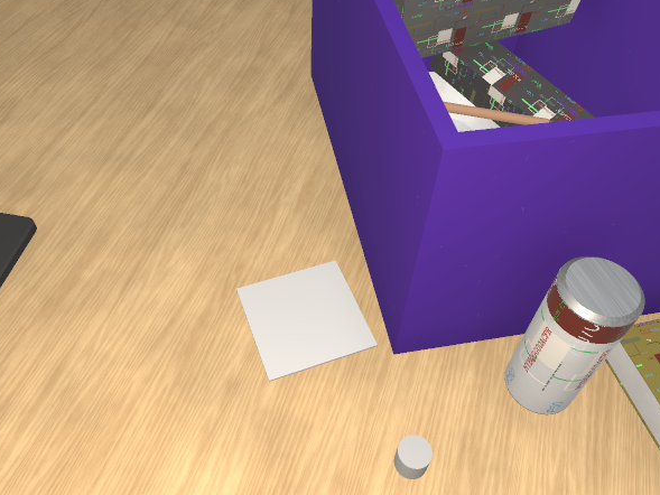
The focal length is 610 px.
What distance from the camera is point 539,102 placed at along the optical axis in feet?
1.803

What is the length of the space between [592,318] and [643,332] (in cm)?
14.7

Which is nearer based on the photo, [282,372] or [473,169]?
[473,169]

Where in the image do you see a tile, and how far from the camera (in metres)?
[304, 319], 0.510 metres

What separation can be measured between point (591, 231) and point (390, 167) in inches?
5.56

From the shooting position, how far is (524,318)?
49.1cm

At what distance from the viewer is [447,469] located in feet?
1.439

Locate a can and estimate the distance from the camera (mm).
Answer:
(573, 333), 382 mm

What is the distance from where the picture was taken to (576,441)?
1.495 feet

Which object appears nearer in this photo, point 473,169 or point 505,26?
point 473,169

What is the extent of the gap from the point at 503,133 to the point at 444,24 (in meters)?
0.244

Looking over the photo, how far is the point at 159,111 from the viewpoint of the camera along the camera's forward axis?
0.674 metres

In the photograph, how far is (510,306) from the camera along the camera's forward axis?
471 mm

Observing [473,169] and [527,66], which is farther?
[527,66]

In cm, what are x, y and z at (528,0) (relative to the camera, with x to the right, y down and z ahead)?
(17.3, -21.5, 53.5)

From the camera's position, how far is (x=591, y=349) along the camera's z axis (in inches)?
15.26

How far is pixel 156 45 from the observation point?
0.753 m

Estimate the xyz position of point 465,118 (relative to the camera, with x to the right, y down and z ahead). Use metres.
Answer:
(0.148, -0.141, 0.669)

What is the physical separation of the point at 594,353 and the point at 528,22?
32.6 centimetres

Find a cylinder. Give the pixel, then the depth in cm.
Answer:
(412,457), 42.2 cm
